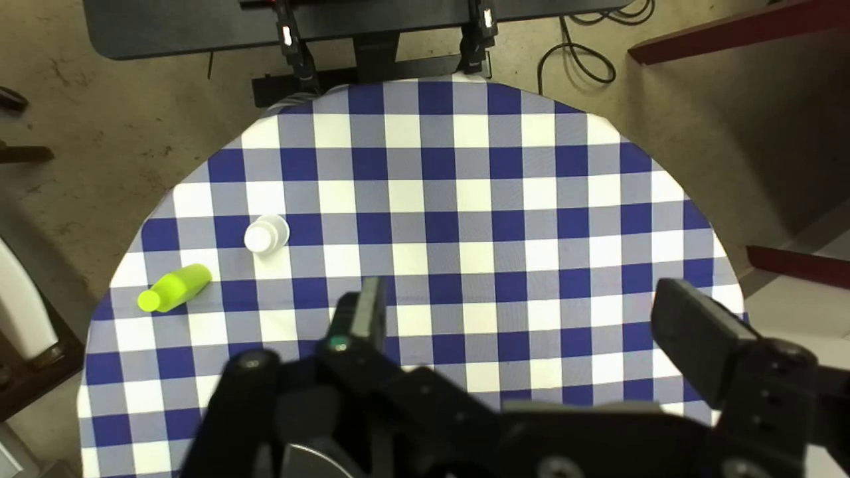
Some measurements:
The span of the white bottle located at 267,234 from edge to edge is four centimetres.
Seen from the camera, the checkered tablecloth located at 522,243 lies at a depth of sixty-four centimetres.
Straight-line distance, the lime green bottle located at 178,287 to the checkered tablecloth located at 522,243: forty-one centimetres.
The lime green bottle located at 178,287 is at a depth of fifty-one centimetres.
